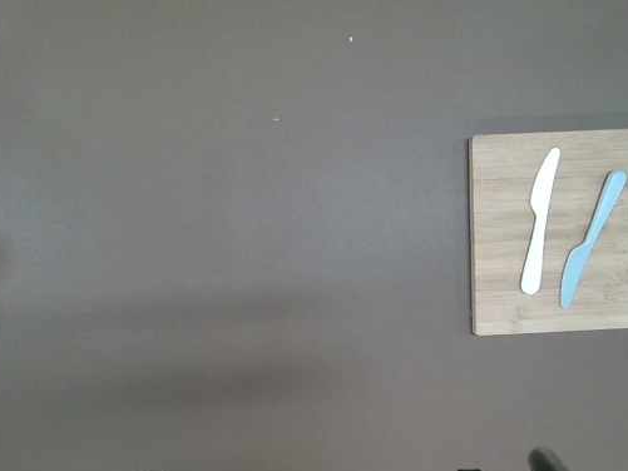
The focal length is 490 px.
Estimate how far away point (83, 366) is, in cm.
59.7
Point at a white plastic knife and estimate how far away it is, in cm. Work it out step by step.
Position in the image: (544, 183)
Opposite edges: (527, 293), (548, 153)
Apparent span = sqrt((548 - 527)**2 + (293 - 153)**2) = 142 px
Real span ~ 16.5 cm
Distance = focal length * real span / apparent span = 490 * 16.5 / 142 = 56.9 cm
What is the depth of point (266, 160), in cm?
57.1
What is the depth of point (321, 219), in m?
0.580
